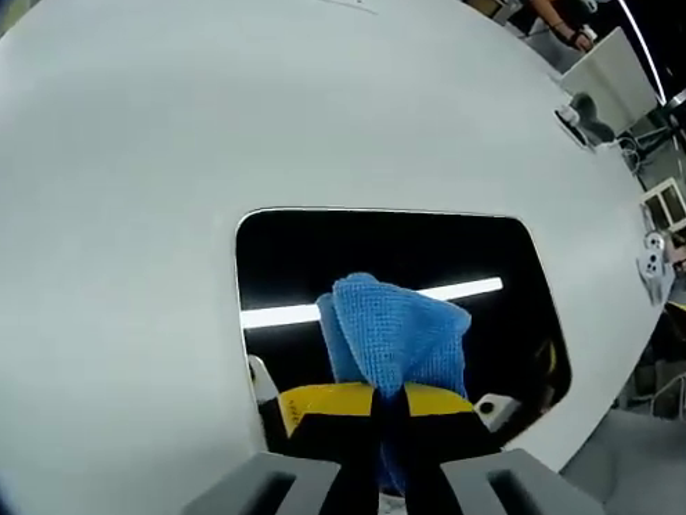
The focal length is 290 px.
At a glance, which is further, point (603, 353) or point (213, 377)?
point (603, 353)

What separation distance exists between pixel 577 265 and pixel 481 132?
18.6 cm

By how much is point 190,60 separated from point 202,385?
24.3 centimetres

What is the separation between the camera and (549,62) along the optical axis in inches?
38.12

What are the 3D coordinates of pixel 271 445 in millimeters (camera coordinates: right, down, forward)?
(-34, 81, 107)

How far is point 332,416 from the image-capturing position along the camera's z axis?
92mm

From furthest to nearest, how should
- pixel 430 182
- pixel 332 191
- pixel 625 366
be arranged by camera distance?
pixel 625 366 > pixel 430 182 > pixel 332 191

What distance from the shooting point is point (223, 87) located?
7.09 inches

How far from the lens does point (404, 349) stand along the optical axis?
0.378 ft

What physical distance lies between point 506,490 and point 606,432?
298 millimetres

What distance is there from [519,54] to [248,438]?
107.8 centimetres

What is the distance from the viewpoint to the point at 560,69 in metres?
0.985

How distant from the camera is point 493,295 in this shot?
0.182m

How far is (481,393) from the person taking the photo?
5.92 inches

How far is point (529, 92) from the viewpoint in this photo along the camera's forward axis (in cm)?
44.7

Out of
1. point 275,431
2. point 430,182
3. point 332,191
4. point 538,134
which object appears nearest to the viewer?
point 275,431

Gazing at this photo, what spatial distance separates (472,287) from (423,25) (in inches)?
18.64

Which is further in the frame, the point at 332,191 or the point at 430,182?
the point at 430,182

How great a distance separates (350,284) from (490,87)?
1.346ft

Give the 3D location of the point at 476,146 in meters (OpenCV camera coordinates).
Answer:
(0.129, -0.112, 0.254)

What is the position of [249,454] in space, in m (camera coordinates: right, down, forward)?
(-0.046, 0.089, 0.107)

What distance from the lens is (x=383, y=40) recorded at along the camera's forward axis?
289 millimetres
